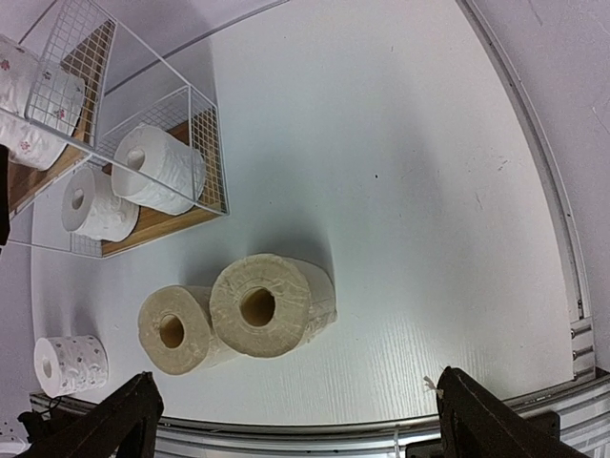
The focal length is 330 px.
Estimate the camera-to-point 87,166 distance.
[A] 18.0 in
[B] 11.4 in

A

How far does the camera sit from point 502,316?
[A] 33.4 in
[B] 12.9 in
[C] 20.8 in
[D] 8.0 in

B

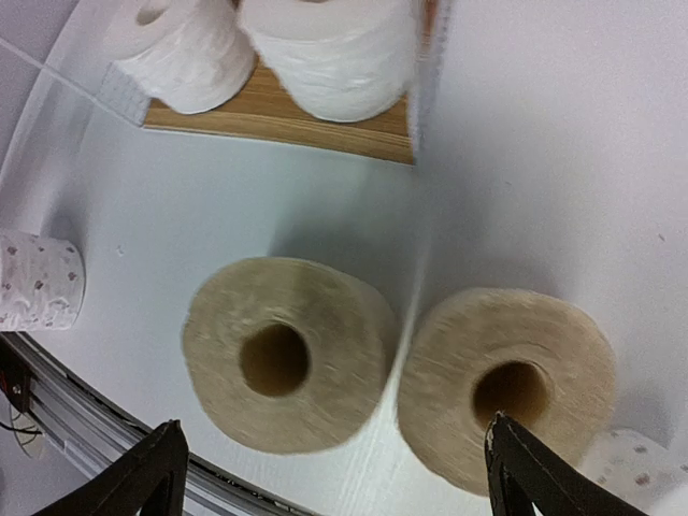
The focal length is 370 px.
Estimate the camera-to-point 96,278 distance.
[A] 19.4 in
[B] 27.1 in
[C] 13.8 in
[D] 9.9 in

C

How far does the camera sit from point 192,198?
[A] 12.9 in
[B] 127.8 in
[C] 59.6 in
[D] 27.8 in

A

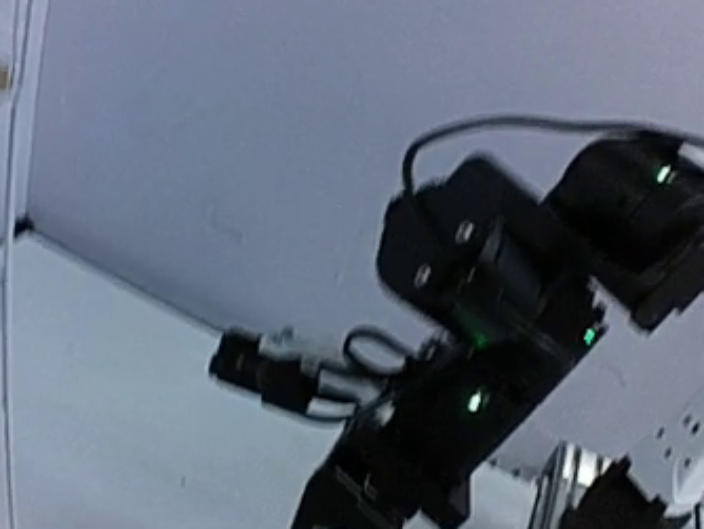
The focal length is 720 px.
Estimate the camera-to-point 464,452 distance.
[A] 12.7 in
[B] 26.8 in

A

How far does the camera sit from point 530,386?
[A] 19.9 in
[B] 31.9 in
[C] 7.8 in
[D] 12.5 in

D

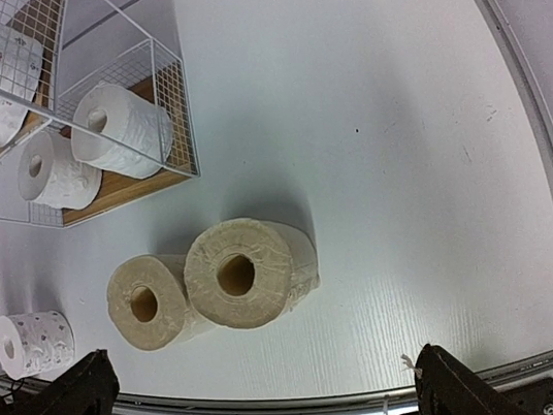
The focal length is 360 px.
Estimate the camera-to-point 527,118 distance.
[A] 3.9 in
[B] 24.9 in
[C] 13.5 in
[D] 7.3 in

C

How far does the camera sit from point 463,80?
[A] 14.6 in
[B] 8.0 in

A

